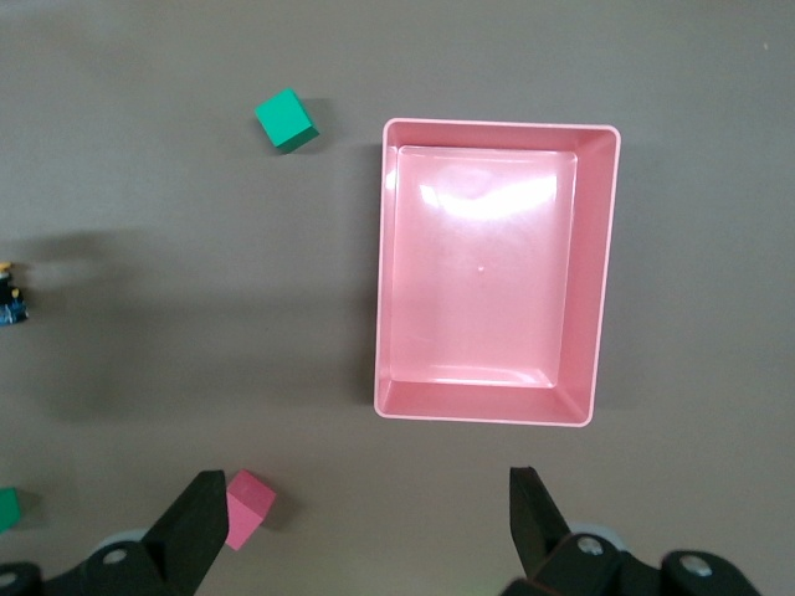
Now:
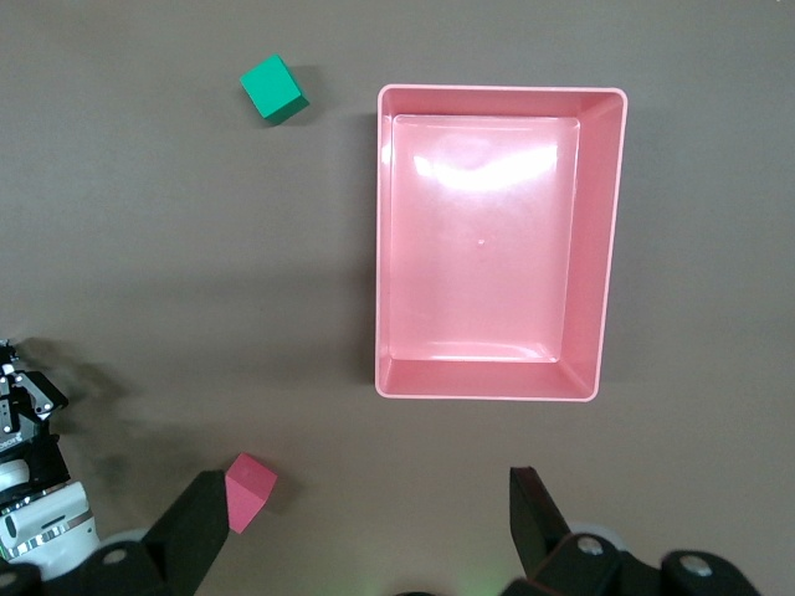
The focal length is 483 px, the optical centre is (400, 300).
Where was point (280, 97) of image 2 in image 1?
[291, 127]
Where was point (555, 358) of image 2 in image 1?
[552, 383]
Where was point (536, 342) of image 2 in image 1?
[533, 367]
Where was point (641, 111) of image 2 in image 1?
[635, 147]
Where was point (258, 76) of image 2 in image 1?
[272, 108]
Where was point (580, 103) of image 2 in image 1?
[577, 139]
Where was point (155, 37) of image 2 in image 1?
[177, 70]
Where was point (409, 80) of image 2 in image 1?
[414, 113]
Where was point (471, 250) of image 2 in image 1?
[471, 276]
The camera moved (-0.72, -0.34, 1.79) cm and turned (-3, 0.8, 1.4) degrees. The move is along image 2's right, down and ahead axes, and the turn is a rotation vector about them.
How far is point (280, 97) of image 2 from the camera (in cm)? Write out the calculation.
In image 1: (291, 127)
Lens distortion: small
Corrected for the turn = (291, 127) rotated by (3, -0.8, -1.4) degrees = (277, 100)
Disparity in x = 277 − 280 = -3 px, too small to triangulate
Depth ≈ 50.9 cm
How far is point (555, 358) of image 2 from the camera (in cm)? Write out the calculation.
In image 1: (552, 383)
Lens distortion: small
Corrected for the turn = (552, 383) rotated by (3, -0.8, -1.4) degrees = (545, 353)
Disparity in x = 545 − 555 = -10 px
Pixels from centre = 545 − 400 = 145 px
Depth = (focal length × move right − pixels from centre × move ahead) / disparity = (483 × (-0.72) − 145 × 1.79) / (-10) = (-347.76 − 259.55) / (-10) = -607.31 / (-10) = 60.7 cm
